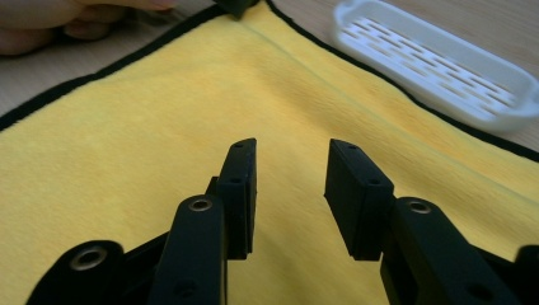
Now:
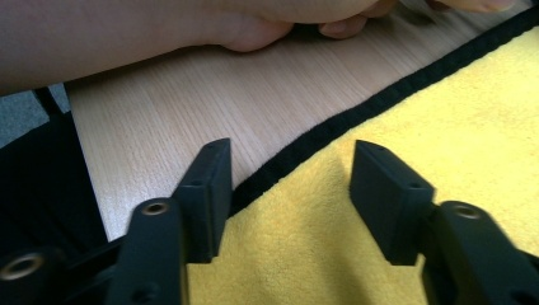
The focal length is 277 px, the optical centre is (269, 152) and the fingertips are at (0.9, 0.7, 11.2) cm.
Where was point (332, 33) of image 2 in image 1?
[78, 35]
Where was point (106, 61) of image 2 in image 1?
out of view
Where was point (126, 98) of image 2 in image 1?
out of view
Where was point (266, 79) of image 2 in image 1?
[31, 71]
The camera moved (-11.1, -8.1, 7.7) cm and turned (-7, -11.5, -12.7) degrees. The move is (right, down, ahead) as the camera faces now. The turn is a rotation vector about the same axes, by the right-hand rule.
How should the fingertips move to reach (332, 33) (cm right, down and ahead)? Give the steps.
Match in image 1: (78, 35)
Lens distortion: small
With the camera's turn undone = (78, 35) rotated by (7, 11.5, 12.7) degrees = (173, -25)
Parallax in x = 173 − 332 = -159 px
Pixels from centre = 173 − 269 = -96 px
Depth = (focal length × move right − pixels from centre × move ahead) / parallax = (277 × (-11.1) − (-96) × 7.7) / (-159) = (-3074.7 − (-739.2)) / (-159) = -2335.5 / (-159) = 14.7 cm
Right of the camera = (x − centre x) × depth / focal length = (332 − 269) × 14.7 / 277 = 3.3 cm
Down from the camera = (y − centre y) × depth / focal length = (33 − 152) × 14.7 / 277 = -6.3 cm
Offset = (right, down, depth) − fingertips = (3.3, -6.3, 14.7) − (0.9, 0.7, 11.2) = (2.4, -7.0, 3.5) cm
Would the fingertips close on that exact spot? no
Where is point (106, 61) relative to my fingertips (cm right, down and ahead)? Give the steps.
Match in image 1: out of view, so can't triangulate
Estimated depth ≈ 12.8 cm
Right of the camera = (x − centre x) × depth / focal length = (106 − 269) × 12.8 / 277 = -7.5 cm
Down from the camera = (y − centre y) × depth / focal length = (61 − 152) × 12.8 / 277 = -4.2 cm
Offset = (right, down, depth) − fingertips = (-7.5, -4.2, 12.8) − (0.9, 0.7, 11.2) = (-8.4, -4.9, 1.6) cm
Would the fingertips close on that exact spot? no
